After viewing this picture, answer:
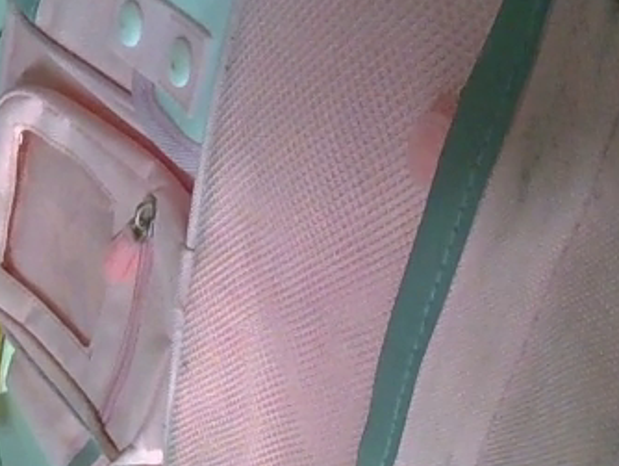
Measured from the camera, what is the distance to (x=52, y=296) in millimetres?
329

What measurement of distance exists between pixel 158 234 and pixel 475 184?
0.535 ft

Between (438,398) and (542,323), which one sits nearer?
(542,323)

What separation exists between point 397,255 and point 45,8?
206mm

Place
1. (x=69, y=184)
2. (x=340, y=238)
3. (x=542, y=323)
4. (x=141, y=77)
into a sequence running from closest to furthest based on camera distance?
(x=542, y=323), (x=340, y=238), (x=141, y=77), (x=69, y=184)

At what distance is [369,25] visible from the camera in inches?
6.19

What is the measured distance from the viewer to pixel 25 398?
0.371 metres

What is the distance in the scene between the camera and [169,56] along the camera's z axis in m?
0.236

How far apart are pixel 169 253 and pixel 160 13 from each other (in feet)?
0.247

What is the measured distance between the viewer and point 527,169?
108 millimetres

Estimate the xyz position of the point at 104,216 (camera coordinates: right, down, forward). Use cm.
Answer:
(-8.0, -0.6, 29.3)

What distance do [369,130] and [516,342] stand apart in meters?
0.062

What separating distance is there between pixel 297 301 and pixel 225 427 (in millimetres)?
57

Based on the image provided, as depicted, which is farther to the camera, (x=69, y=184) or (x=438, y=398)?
(x=69, y=184)

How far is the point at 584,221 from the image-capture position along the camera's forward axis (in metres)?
0.102

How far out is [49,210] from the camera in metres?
0.325

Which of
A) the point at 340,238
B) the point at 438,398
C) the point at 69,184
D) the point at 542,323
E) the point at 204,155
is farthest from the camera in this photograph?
the point at 69,184

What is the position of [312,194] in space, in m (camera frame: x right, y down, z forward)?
(0.001, -0.009, 0.175)

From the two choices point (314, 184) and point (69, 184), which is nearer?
point (314, 184)

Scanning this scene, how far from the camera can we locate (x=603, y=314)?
10.1 cm

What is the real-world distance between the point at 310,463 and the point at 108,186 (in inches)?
5.74

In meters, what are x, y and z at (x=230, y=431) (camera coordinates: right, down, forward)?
(-0.024, 0.060, 0.218)

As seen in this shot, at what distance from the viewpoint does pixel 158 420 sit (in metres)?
0.262
